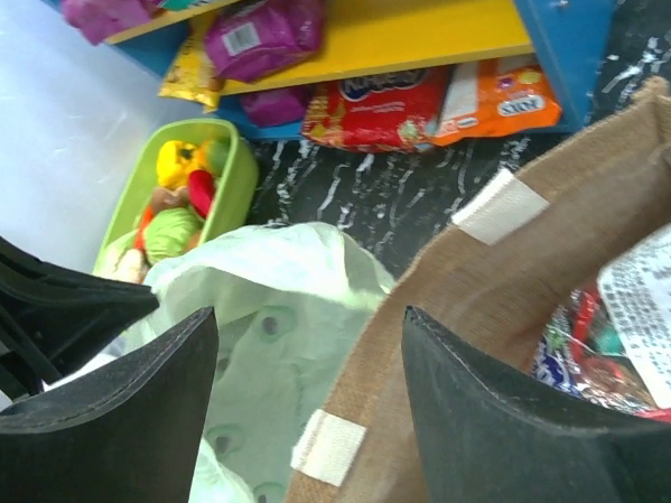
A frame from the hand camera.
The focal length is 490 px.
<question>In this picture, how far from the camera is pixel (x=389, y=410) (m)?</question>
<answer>Pixel (x=389, y=410) sits 0.283 m from the camera.</answer>
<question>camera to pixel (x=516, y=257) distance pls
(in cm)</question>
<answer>The distance between the lens and pixel (x=516, y=257) is 28.5 cm.</answer>
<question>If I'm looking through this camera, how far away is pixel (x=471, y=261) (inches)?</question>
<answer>Pixel (x=471, y=261) appears at a camera distance of 11.0 in.</answer>
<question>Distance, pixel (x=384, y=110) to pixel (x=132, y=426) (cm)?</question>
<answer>The estimated distance from pixel (x=132, y=426) to pixel (x=384, y=110) is 54.1 cm.</answer>
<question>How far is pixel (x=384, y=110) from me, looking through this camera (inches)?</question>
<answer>The distance from the camera to pixel (x=384, y=110) is 22.6 in.</answer>
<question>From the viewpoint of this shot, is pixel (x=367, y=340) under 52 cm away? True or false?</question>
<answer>True</answer>
